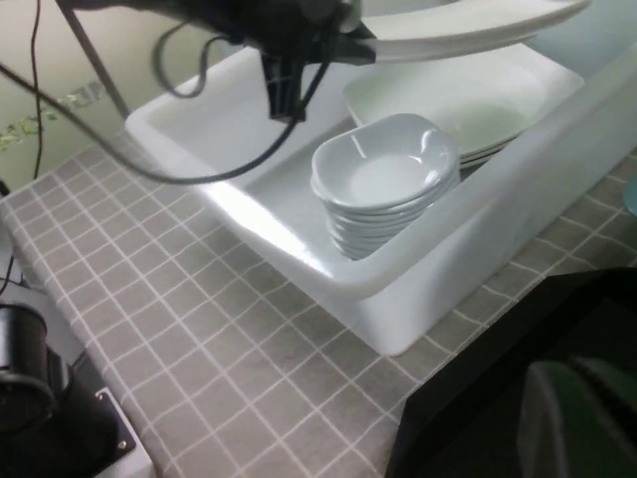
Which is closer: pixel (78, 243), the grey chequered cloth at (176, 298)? The closer one is the grey chequered cloth at (176, 298).
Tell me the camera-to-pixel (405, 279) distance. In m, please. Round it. That's 0.46 m.
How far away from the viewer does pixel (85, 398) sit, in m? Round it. Estimated at 0.51 m.
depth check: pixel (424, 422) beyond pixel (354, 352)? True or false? false
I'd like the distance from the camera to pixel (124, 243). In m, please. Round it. It's roughly 0.75 m from the lens.
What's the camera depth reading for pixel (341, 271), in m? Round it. About 0.42 m from the camera.
